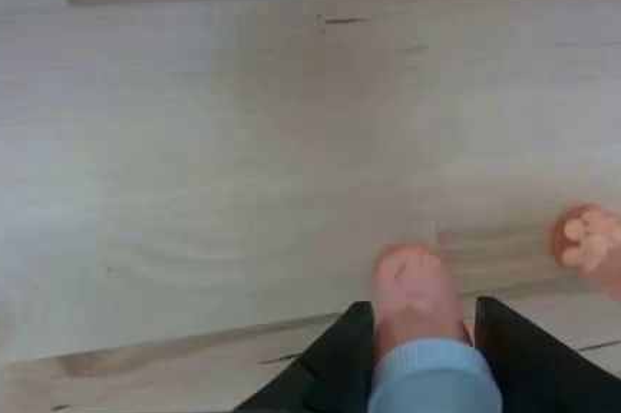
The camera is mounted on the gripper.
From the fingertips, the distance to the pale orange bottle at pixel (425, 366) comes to 1.2 in.
